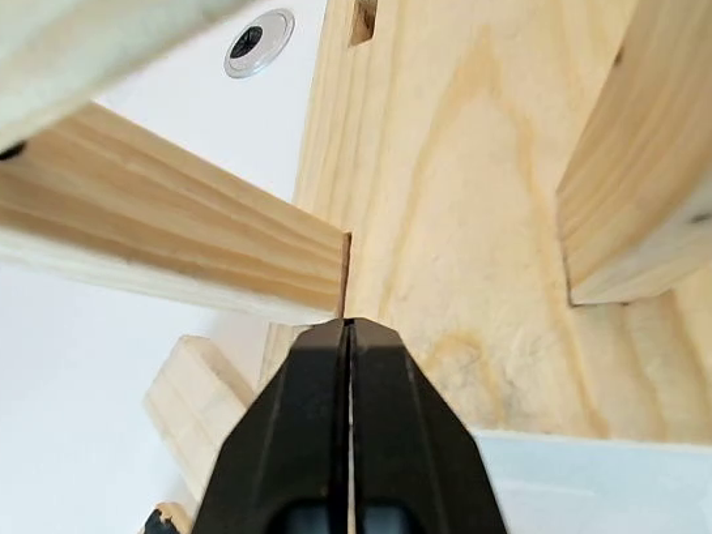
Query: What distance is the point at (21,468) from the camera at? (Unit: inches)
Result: Close to 8.7 in.
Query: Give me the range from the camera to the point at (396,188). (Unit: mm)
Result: Approximately 156 mm.
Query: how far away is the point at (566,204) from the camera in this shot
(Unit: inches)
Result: 4.6 in or so.
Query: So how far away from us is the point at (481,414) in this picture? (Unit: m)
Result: The point at (481,414) sits about 0.113 m away.
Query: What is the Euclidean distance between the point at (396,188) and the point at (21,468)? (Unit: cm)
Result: The distance is about 27.0 cm.
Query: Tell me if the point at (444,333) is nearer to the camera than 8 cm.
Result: no
